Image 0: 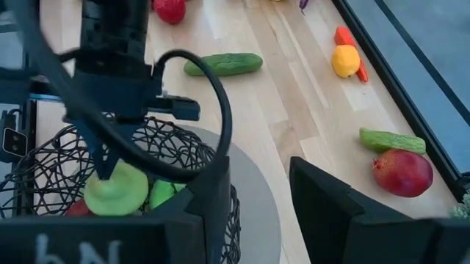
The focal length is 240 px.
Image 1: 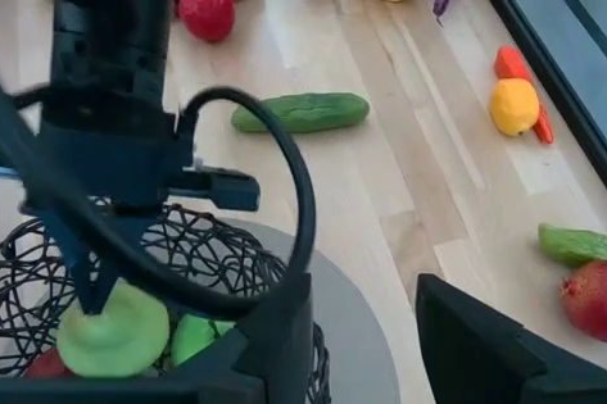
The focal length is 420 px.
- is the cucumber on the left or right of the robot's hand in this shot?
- Right.
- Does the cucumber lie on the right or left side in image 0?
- Right.
